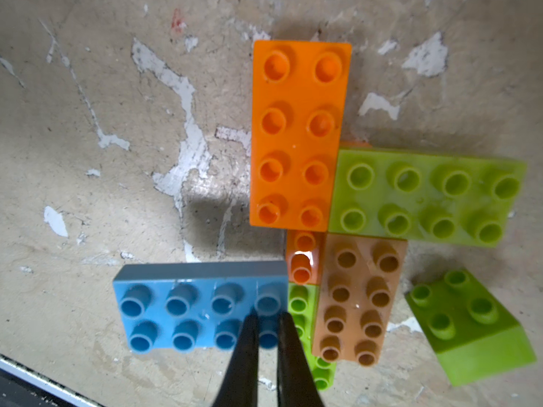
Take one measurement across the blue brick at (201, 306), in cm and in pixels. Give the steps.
Physical span ≈ 3.2 cm
Endpoints: (200, 263), (202, 347)
Apparent span = √((202 - 200)² + (347 - 263)²) = 84 px
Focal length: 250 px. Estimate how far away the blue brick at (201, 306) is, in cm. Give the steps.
Distance = focal length × physical span / apparent span = 250 × 3.2 / 84 = 9.5 cm
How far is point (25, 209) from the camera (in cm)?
13.6
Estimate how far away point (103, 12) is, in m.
0.10
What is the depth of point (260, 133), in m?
0.09
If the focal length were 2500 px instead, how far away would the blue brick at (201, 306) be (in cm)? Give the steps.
Distance = focal length × physical span / apparent span = 2500 × 3.2 / 84 = 95.2 cm
